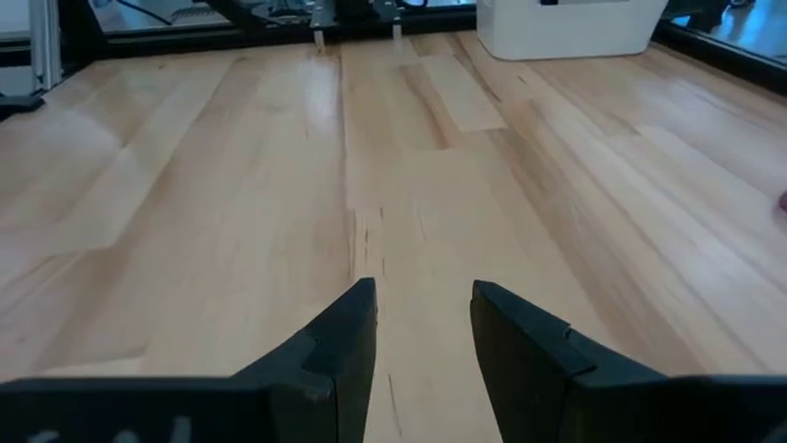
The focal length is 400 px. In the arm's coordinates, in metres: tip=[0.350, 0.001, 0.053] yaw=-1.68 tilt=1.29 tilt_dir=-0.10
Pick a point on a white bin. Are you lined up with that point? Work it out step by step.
White bin: pixel (585, 28)
Going straight down, the gripper lands at: (425, 419)
Offset right in the image ≈ 0.200 m
Offset up in the image ≈ 0.397 m
Image right, in the arm's axes = (cos(yaw), sin(yaw)) = (cos(-1.68), sin(-1.68)) = (-0.109, -0.994)
Image up, in the arm's axes = (-sin(yaw), cos(yaw)) = (0.994, -0.109)
Move = offset right · image right + offset up · image up = 0.200 · (-0.109, -0.994) + 0.397 · (0.994, -0.109) = (0.373, -0.242) m
Target = tip + move = (0.350, 0.001) + (0.373, -0.242) = (0.723, -0.241) m
Distance to move = √(0.373² + (-0.242)²) = 0.445 m
Lined up (within 0.02 m)? 0.445 ≥ 0.02, so no
